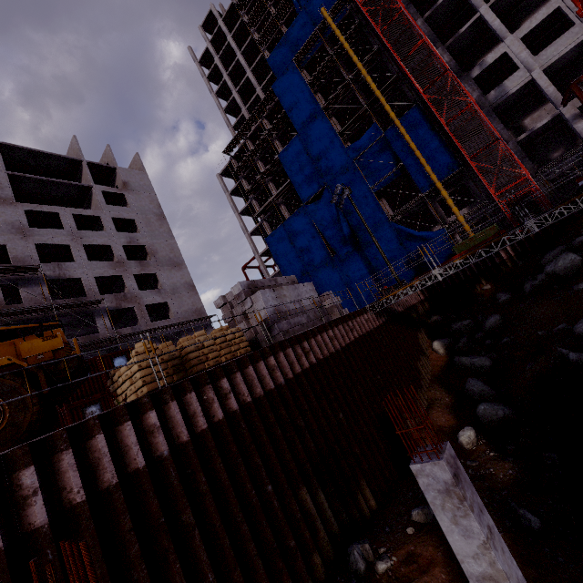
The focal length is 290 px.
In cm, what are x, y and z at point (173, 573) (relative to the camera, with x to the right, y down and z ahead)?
(-211, 504, 521)

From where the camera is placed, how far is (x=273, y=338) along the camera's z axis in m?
11.6

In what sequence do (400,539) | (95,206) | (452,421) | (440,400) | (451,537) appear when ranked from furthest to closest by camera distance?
(95,206)
(440,400)
(452,421)
(400,539)
(451,537)

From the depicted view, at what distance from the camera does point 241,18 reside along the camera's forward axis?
47.8 meters

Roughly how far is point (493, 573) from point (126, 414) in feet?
22.4

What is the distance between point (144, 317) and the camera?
1270 inches

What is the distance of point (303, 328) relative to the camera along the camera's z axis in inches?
493

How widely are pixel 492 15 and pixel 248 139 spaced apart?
100ft

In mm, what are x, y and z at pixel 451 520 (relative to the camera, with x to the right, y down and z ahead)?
(2616, 3749, 4770)

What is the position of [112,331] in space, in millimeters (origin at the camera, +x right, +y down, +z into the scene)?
(-17971, 3978, 29266)

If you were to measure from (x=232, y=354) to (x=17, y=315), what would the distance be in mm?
25632

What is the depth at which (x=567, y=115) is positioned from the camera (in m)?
24.2

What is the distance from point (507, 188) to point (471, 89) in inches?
431

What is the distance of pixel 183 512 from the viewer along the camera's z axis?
5.75 meters

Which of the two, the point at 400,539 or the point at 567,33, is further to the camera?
the point at 567,33

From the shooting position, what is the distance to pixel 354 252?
34.5m

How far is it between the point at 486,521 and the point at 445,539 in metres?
2.89

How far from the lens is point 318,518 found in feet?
25.5

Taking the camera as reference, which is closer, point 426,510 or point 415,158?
point 426,510

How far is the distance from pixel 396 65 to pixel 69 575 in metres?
44.4

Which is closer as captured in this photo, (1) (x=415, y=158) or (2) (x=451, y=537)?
(2) (x=451, y=537)

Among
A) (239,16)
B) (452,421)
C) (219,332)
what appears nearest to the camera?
(219,332)

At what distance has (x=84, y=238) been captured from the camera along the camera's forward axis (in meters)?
31.8
